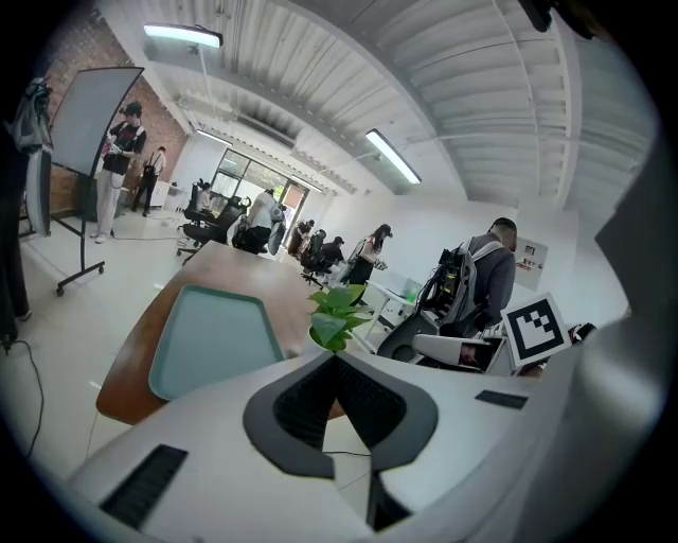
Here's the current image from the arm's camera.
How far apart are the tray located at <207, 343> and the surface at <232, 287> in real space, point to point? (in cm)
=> 28
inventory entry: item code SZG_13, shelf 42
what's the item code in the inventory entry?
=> SZG_13
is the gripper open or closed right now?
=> partly open
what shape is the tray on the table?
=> it's a rectangle with rounded corners.
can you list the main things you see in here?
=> table, tray, green plant, office chairs, people, board on a stand, ceiling lights
